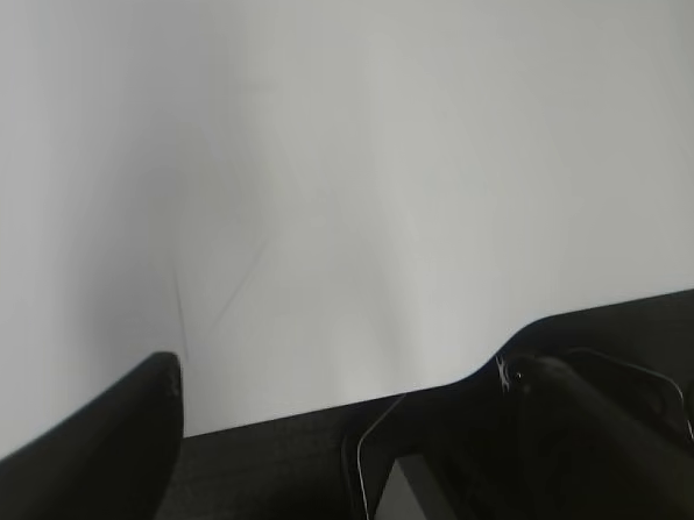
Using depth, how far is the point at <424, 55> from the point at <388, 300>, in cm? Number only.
14
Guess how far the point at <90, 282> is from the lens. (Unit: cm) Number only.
31
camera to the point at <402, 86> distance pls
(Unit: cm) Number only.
32
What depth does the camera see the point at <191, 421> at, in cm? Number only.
31
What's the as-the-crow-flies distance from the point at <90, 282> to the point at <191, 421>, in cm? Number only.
9
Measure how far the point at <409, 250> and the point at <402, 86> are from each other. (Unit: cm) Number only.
9
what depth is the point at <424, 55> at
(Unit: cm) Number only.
33
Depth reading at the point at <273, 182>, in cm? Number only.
32
